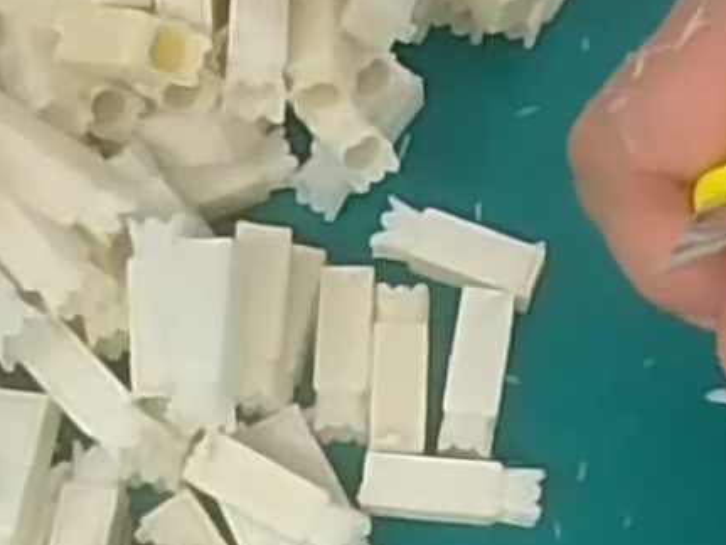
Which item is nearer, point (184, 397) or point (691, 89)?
point (691, 89)

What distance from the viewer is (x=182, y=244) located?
1.415 feet

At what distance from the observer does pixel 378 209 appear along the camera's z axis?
47.9 cm

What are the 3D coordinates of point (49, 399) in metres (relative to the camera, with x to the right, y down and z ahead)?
(-0.104, 0.043, 0.438)

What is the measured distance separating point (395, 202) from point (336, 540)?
0.13 m

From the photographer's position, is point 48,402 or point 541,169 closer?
point 48,402

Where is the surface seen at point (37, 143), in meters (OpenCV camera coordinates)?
(-0.107, -0.042, 0.441)

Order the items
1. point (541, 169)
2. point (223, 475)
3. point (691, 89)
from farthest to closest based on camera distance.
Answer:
point (541, 169) → point (223, 475) → point (691, 89)

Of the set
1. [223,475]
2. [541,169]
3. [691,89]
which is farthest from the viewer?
[541,169]

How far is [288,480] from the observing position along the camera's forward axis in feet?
1.38

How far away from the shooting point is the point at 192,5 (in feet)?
1.51

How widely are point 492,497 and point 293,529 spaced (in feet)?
0.23

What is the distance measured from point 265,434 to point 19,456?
8.0 centimetres

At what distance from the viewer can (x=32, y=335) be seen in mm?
431

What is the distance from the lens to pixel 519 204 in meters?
0.49

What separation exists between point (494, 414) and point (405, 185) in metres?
0.10

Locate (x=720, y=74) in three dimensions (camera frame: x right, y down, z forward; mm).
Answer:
(49, -27, 174)

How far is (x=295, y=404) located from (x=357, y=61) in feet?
0.41

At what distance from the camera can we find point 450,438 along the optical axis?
0.44 metres

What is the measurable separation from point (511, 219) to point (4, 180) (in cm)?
18.3

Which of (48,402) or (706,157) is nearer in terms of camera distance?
(706,157)

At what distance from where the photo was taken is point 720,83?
0.571ft

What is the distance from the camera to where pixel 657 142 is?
17.6 cm
